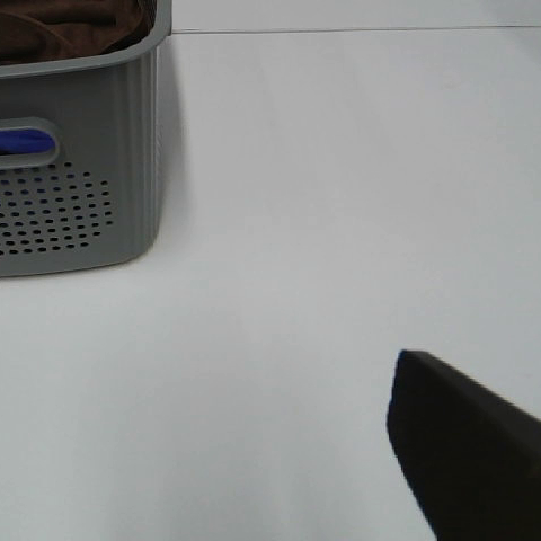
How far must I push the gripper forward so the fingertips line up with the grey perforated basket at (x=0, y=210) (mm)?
262 millimetres.

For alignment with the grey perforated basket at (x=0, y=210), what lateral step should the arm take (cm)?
12.3 centimetres left.

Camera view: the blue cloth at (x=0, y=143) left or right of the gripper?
Left.

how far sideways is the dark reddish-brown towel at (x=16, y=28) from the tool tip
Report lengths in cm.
13.2 centimetres left.

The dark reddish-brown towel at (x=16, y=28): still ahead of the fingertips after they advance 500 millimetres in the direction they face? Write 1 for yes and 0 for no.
0

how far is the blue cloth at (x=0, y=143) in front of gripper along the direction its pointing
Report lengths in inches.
9.6 inches.

